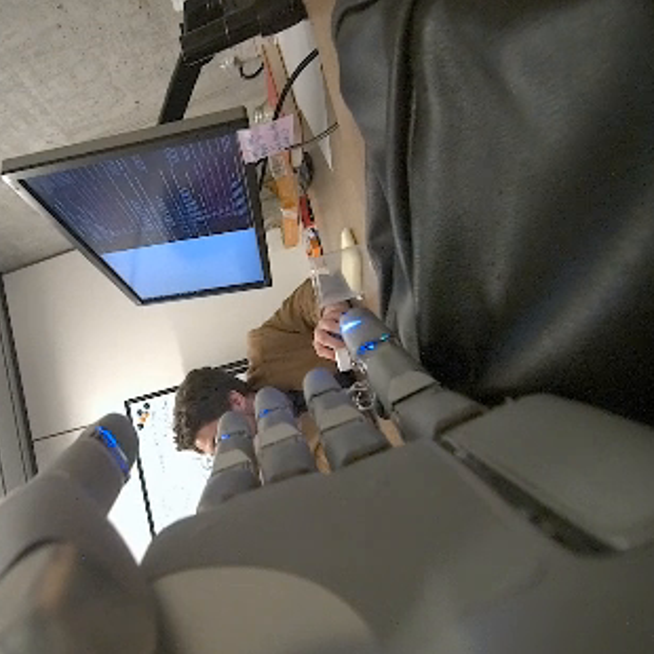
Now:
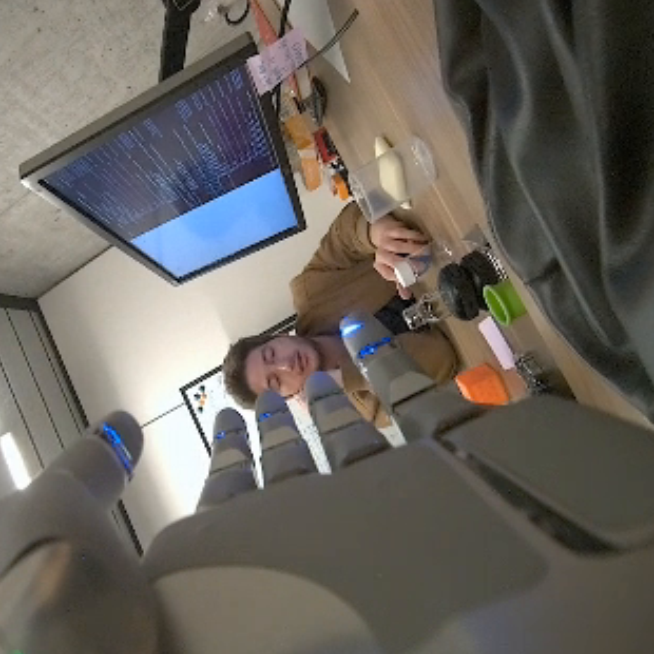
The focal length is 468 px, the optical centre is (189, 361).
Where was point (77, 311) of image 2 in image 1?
[40, 299]
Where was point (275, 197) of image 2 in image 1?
[246, 251]
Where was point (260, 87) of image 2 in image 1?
[246, 157]
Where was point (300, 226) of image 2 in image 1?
[266, 283]
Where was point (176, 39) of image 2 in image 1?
[179, 89]
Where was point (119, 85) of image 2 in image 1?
[127, 97]
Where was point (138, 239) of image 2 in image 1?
[109, 255]
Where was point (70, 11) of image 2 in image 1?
[94, 18]
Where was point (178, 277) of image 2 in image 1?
[143, 299]
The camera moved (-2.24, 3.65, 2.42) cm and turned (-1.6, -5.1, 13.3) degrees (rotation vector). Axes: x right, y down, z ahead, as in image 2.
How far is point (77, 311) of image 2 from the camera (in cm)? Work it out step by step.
Same point in image 1: (40, 299)
Lens distortion: small
Corrected for the turn = (40, 299) rotated by (1.6, 5.1, -13.3) degrees = (73, 318)
Disparity in y = 318 - 311 = 7 px, too small to triangulate
Depth: about 271.7 cm
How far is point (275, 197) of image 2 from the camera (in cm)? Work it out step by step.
Same point in image 1: (246, 251)
Lens distortion: small, but non-square pixels can throw off triangulation
Depth: about 99.7 cm
